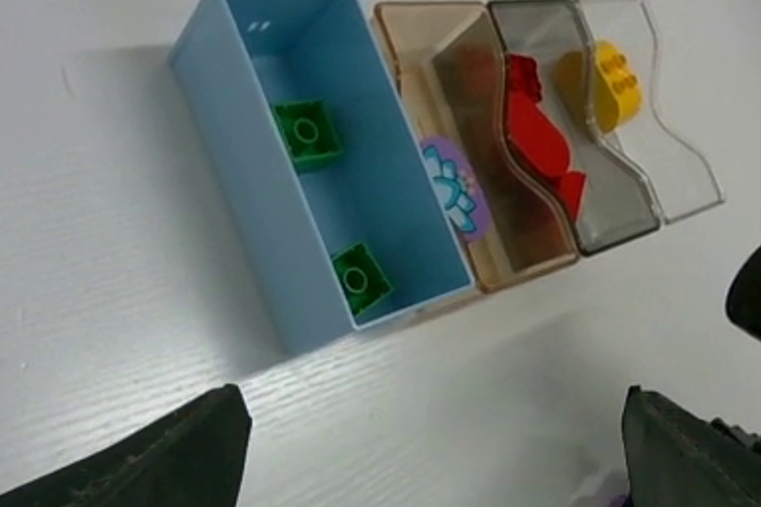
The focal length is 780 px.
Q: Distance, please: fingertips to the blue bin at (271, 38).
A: 0.32 metres
